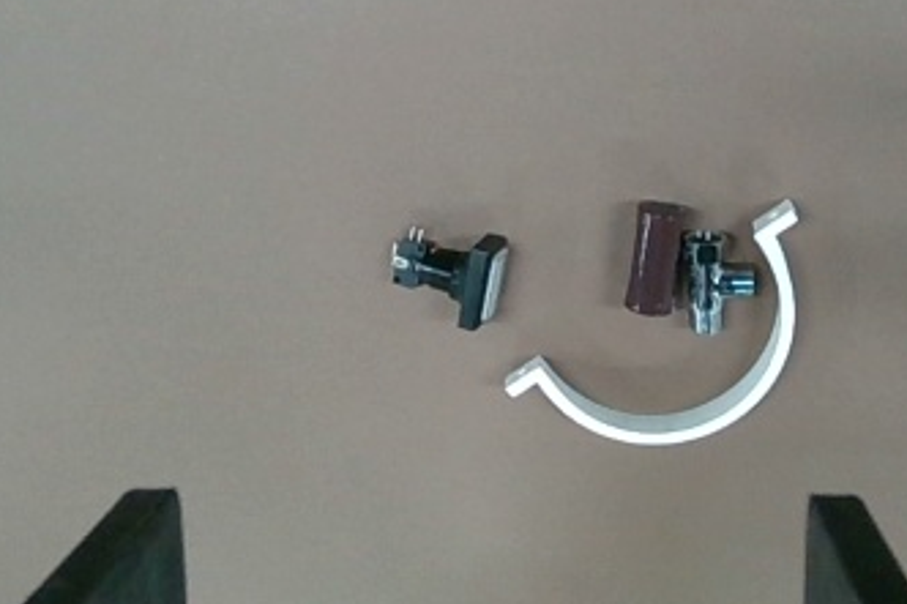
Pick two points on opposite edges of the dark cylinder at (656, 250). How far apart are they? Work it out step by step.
Physical size ≈ 6.4 cm
Endpoints: (647, 315), (663, 204)
Apparent size = √((663 − 647)² + (315 − 204)²) = 112 px
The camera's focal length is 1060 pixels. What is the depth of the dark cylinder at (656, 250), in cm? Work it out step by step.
Depth = focal length × physical size ÷ apparent size = 1060 × 6.4 ÷ 112 = 60.6 cm
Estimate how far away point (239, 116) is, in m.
0.622
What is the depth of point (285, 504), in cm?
67.5
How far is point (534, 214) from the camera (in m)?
0.623
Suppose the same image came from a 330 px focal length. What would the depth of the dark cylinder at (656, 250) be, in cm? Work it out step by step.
Depth = focal length × physical size ÷ apparent size = 330 × 6.4 ÷ 112 = 18.9 cm
